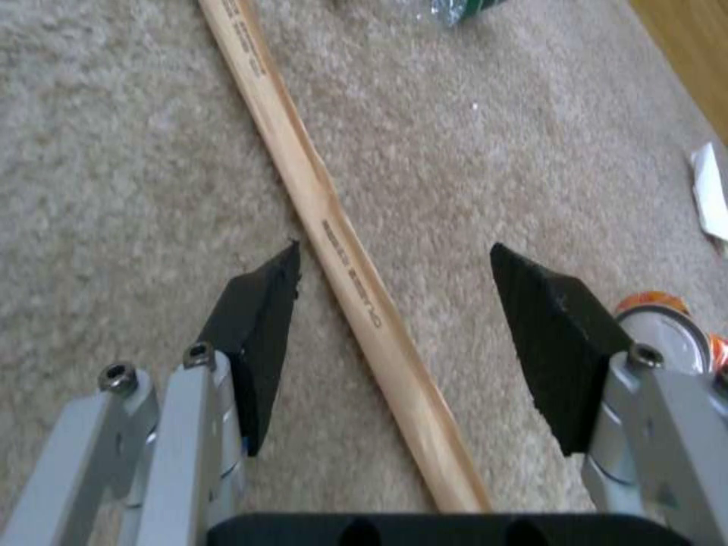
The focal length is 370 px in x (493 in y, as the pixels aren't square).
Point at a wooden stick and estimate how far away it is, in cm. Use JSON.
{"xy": [334, 234], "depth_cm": 14.8}
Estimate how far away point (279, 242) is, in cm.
14.8
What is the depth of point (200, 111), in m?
0.147
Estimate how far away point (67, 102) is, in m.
0.122
